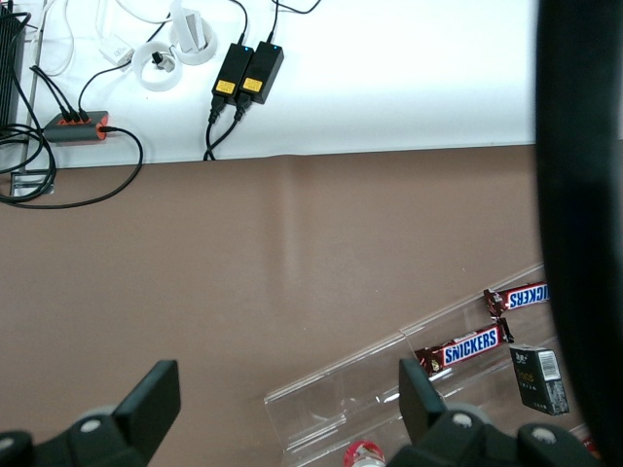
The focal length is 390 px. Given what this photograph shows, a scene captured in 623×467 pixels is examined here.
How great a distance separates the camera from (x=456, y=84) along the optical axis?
2.216 ft

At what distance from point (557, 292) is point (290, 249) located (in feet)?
1.232

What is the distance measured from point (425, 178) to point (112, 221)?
1.712 feet

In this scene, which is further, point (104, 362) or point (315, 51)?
point (315, 51)

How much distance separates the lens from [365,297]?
1.923 ft

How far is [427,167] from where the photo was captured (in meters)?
0.665

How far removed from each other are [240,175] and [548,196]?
1.565 feet

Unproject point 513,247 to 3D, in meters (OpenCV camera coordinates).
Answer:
(0.304, 0.026, 0.602)

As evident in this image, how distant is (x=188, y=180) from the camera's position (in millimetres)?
654

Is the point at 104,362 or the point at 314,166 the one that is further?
the point at 314,166

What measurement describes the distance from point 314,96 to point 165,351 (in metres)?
0.480

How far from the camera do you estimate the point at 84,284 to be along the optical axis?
0.596 m

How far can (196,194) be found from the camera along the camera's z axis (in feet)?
2.111

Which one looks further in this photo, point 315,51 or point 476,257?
point 315,51

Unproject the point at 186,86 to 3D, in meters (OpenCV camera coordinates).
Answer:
(-0.229, -0.253, 0.678)

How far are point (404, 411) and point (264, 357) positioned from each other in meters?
0.463

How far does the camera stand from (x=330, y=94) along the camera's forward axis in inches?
26.60

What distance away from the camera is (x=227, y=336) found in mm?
570

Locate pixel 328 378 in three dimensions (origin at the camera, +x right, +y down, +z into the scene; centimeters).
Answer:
(1.6, 21.2, 55.3)

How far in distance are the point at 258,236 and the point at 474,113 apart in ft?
1.396

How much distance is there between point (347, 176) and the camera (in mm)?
658
